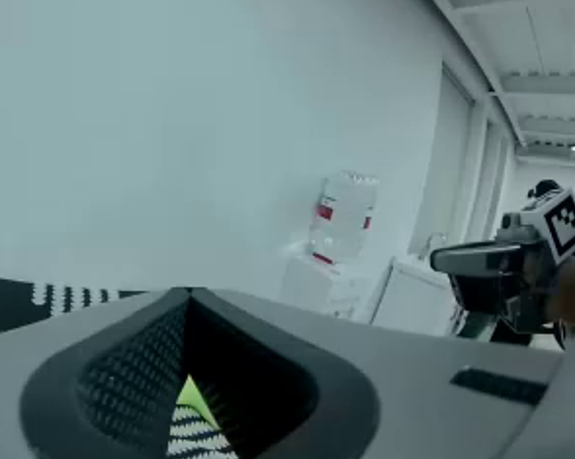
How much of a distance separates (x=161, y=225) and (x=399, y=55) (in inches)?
71.55

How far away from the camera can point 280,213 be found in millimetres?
1417

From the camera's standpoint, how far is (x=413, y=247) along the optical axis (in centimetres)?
258.8

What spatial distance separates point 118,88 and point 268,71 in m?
0.652

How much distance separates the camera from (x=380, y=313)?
7.687ft

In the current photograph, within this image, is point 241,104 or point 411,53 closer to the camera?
point 241,104

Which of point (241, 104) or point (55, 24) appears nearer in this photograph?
point (55, 24)

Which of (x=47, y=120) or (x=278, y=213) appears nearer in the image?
(x=47, y=120)

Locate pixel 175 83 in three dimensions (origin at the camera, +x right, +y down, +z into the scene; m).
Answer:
(-0.382, -0.516, 0.903)

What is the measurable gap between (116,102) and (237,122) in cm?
49.4

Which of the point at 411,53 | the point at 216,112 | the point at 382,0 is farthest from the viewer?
the point at 411,53

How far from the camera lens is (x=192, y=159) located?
3.428 feet

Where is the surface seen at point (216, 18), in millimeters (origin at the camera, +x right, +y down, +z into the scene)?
(-231, -804, 921)

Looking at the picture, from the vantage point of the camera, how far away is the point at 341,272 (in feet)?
4.732

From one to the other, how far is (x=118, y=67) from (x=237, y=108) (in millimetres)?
502

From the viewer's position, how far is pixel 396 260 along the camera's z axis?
2.300 metres

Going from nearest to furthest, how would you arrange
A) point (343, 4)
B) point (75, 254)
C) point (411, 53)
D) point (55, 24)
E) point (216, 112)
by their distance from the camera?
point (55, 24), point (75, 254), point (216, 112), point (343, 4), point (411, 53)

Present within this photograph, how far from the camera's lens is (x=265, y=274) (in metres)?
1.471

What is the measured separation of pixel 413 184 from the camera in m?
2.231

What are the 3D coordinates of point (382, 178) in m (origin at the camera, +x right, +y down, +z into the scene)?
(0.601, -0.298, 1.914)

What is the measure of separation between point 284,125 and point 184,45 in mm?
571

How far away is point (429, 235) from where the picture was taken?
2782 millimetres

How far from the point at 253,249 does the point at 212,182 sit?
15.27 inches
